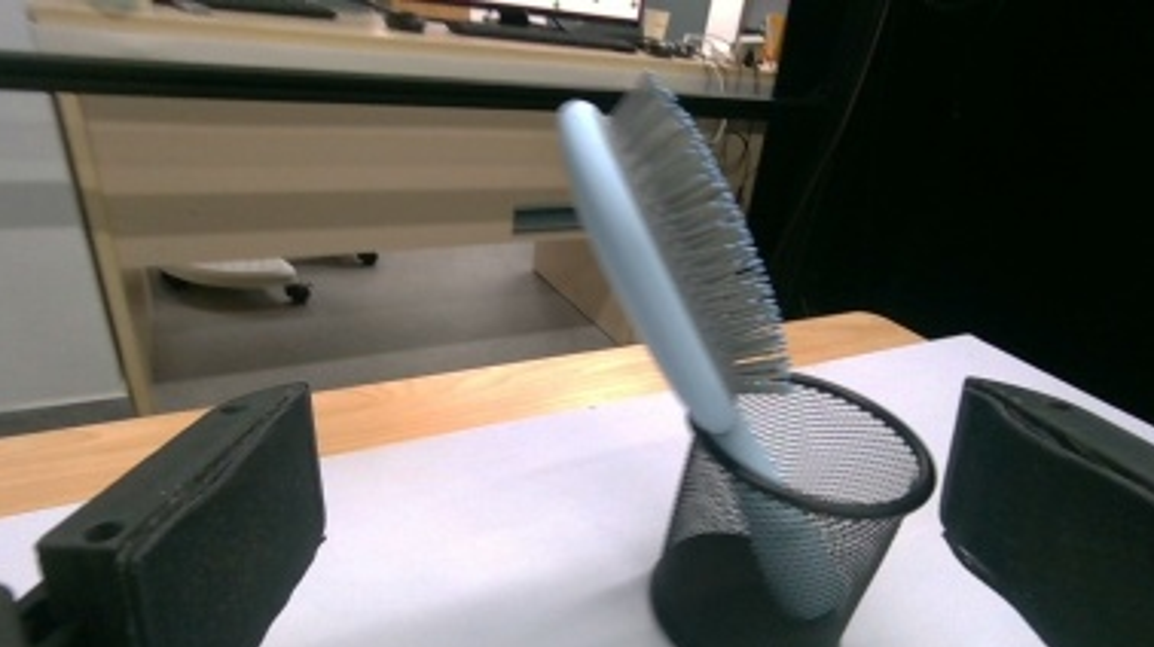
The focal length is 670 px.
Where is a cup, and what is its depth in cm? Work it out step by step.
Location: (773, 544)
Endpoints: (684, 476), (867, 581)
Span in pixels = √((867 − 684)² + (581 − 476)²) = 211 px
Real span ≈ 7.4 cm
Depth = focal length × real span / span in pixels = 670 × 7.4 / 211 = 23.5 cm
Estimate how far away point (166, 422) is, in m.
0.388
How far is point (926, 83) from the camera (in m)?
1.323
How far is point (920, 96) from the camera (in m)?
1.327
